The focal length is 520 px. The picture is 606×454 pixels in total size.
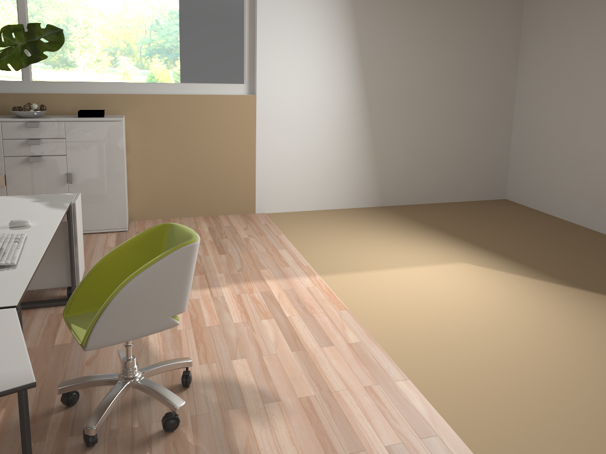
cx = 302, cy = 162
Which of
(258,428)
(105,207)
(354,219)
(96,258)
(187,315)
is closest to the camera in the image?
(258,428)

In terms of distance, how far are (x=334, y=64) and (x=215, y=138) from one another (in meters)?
1.53

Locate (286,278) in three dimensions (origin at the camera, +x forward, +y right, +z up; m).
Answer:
(3.98, -0.13, -0.88)

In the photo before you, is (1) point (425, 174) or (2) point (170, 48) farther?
(1) point (425, 174)

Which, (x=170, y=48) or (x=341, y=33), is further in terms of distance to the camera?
(x=341, y=33)

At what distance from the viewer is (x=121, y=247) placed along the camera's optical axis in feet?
8.02

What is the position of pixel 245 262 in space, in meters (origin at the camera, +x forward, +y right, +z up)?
(4.28, -0.47, -0.82)

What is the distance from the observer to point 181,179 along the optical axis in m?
5.46

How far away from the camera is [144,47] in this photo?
5.24 meters

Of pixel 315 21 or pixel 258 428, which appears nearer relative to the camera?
pixel 258 428

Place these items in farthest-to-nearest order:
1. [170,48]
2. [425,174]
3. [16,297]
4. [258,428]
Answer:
[425,174] → [170,48] → [258,428] → [16,297]

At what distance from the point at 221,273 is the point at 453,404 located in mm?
2064

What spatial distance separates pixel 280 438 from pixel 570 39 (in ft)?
17.0

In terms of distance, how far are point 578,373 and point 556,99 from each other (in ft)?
12.6

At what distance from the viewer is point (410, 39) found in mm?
5955

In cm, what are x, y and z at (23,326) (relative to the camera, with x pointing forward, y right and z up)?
(316, -169, -99)

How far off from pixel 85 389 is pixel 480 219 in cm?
445

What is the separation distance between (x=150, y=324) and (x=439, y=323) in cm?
189

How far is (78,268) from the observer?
3489 mm

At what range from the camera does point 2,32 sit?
4.67 metres

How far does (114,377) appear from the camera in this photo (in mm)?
2385

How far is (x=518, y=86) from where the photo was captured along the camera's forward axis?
6.45 m

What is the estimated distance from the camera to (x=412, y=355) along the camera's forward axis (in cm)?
292
